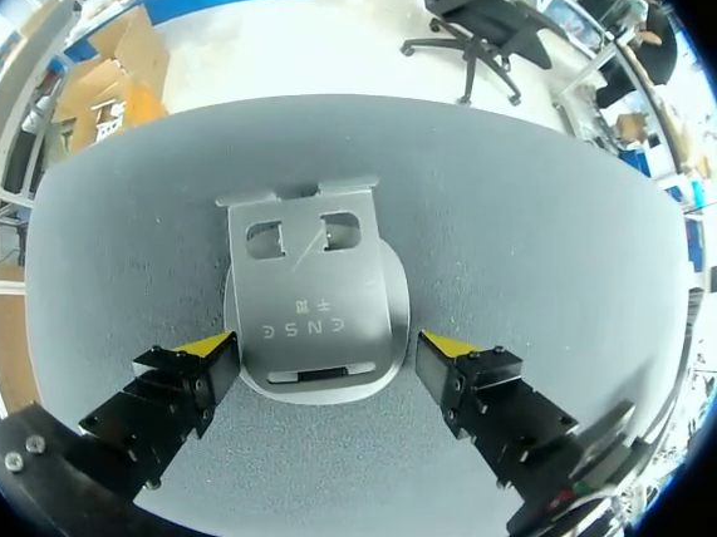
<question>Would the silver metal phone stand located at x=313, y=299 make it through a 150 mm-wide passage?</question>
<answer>Yes</answer>
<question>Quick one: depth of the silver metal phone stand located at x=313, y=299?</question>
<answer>10.0 cm</answer>
